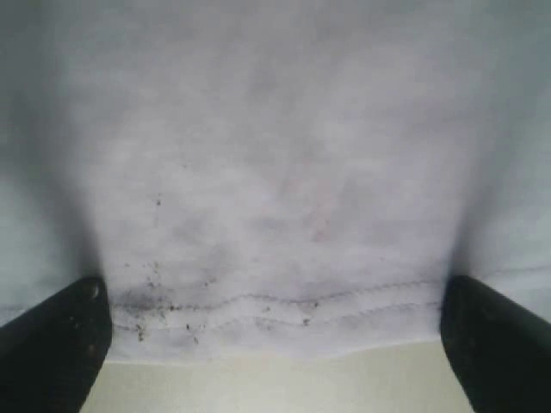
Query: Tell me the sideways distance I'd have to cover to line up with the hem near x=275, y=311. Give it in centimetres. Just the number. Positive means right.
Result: -0.1
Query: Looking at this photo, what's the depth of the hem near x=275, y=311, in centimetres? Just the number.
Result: 12.1
